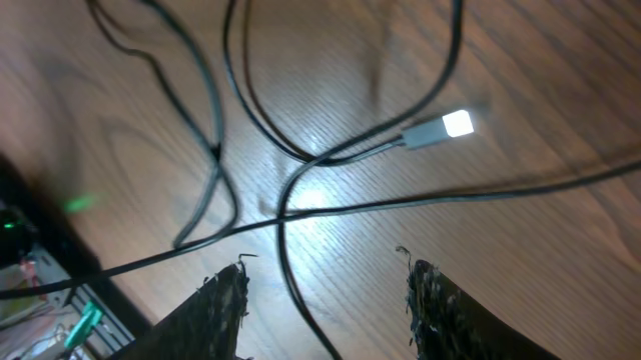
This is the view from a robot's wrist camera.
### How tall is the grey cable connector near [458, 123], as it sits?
Approx. 21 mm.

